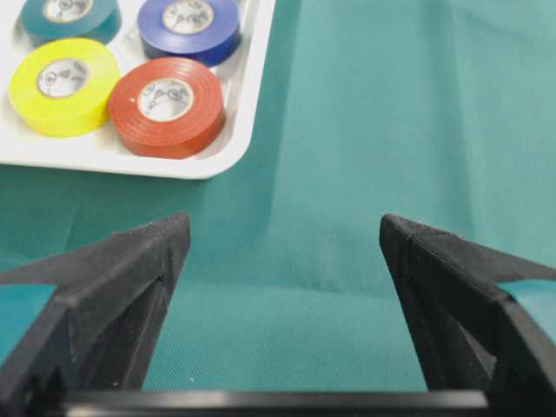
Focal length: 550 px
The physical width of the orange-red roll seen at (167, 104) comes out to 7.2 centimeters.
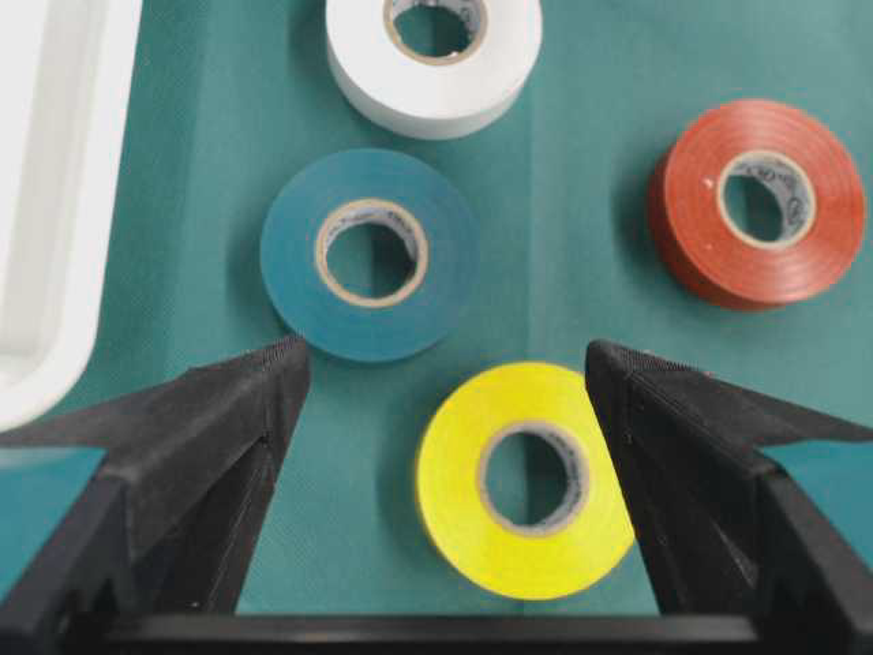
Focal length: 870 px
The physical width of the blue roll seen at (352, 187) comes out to 7.0 centimeters.
